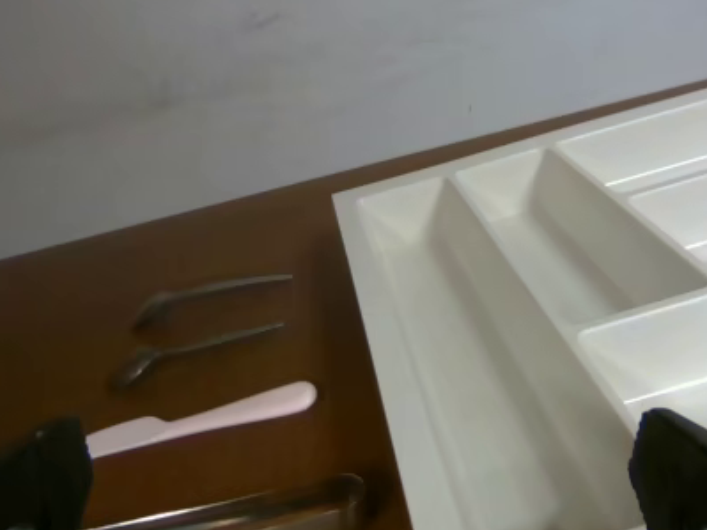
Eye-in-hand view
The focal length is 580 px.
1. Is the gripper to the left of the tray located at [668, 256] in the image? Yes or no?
yes
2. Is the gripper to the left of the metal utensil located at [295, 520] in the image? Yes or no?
no
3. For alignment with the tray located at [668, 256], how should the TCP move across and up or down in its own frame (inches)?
6.4 inches right / 2.8 inches down
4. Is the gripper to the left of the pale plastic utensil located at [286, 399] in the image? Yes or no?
no
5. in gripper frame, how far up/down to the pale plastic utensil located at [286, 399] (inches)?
6.5 inches down
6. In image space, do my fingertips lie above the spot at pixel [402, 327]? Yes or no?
no
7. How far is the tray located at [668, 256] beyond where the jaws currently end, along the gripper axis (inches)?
roughly 8.0 inches
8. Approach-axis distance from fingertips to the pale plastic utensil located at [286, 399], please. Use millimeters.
roughly 195 millimeters
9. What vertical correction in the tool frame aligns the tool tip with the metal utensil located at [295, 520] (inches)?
6.5 inches down
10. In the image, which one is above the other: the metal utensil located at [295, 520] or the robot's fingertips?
the robot's fingertips
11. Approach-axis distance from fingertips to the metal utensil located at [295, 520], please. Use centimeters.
roughly 11.4 centimeters
